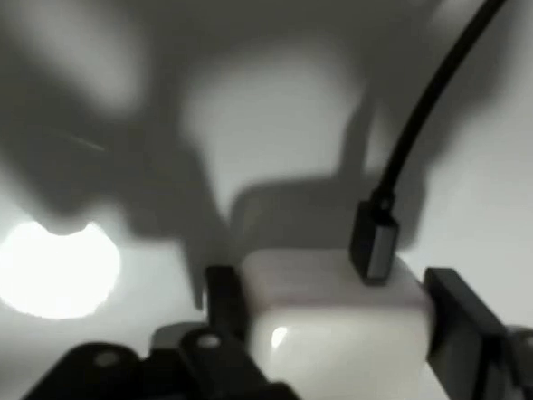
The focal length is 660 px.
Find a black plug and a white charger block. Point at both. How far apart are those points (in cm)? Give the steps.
Black plug: pixel (374, 225), depth ≈ 14.8 cm
White charger block: pixel (342, 332), depth ≈ 14.6 cm
Difference in the image plane ≈ 2.5 cm
Depth difference = 14.8 - 14.6 = 0.2 cm
Straight-line distance = √(difference in the image plane² + depth difference²) = √(2.5² + 0.2²) = 2.5 cm
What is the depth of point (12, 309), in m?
0.160
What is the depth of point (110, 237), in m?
0.156
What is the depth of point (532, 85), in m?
0.163
